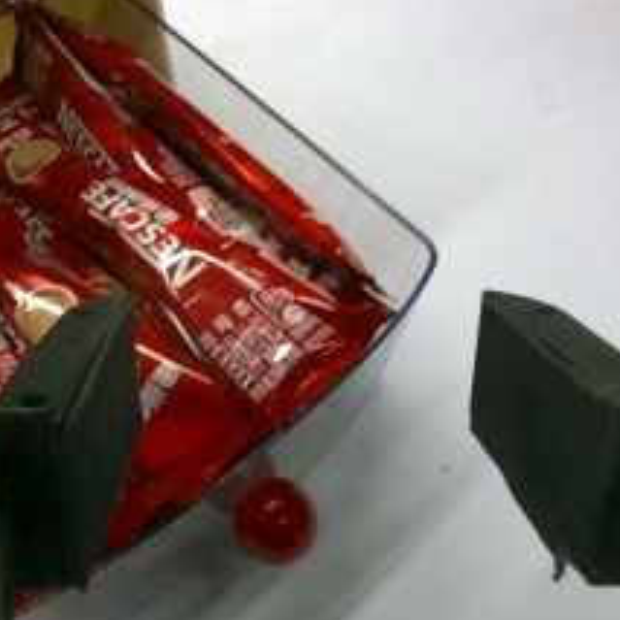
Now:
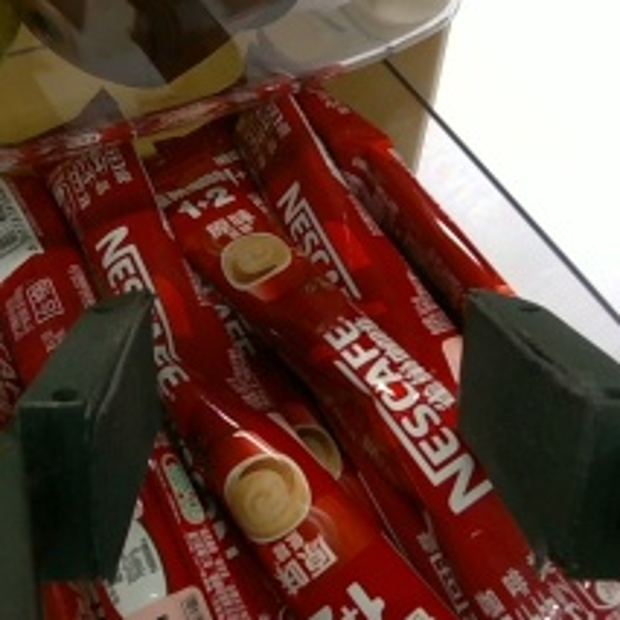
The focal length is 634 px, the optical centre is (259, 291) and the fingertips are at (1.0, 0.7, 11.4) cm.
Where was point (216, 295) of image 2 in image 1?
[15, 200]
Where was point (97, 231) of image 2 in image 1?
out of view
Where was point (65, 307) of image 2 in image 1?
out of view
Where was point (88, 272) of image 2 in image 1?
out of view
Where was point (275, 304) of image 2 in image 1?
[46, 185]
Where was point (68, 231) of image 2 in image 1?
out of view
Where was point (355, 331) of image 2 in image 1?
[104, 187]
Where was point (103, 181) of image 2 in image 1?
out of view
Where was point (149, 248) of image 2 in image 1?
out of view
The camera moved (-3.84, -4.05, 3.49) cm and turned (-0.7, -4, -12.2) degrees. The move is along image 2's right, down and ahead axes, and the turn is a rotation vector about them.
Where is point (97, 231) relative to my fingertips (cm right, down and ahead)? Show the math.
Match in image 1: out of view, so can't triangulate
Estimated depth ~ 13.4 cm
Right of the camera = (x - centre x) * depth / focal length = (97 - 259) * 13.4 / 634 = -3.4 cm
Down from the camera = (y - centre y) * depth / focal length = (231 - 291) * 13.4 / 634 = -1.3 cm
Offset = (right, down, depth) - fingertips = (-3.4, -1.3, 13.4) - (1.0, 0.7, 11.4) = (-4.4, -2.0, 2.0) cm
Between the fingers? no
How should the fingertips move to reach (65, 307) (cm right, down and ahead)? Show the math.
Match in image 1: out of view, so can't triangulate
Estimated depth ~ 12.7 cm
Right of the camera = (x - centre x) * depth / focal length = (65 - 259) * 12.7 / 634 = -3.9 cm
Down from the camera = (y - centre y) * depth / focal length = (307 - 291) * 12.7 / 634 = 0.3 cm
Offset = (right, down, depth) - fingertips = (-3.9, 0.3, 12.7) - (1.0, 0.7, 11.4) = (-4.9, -0.4, 1.3) cm
Between the fingers? maybe
